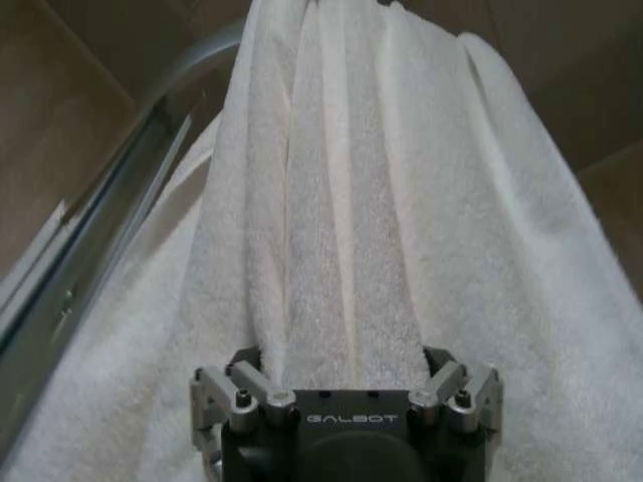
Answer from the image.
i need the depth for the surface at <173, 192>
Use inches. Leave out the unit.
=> 11.7
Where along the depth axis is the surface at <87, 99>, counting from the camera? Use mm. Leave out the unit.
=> 852
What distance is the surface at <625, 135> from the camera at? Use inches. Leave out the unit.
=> 35.0
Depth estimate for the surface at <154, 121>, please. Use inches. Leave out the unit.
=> 20.3
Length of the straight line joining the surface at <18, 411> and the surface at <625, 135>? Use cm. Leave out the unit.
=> 128.2
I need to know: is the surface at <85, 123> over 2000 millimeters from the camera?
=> No
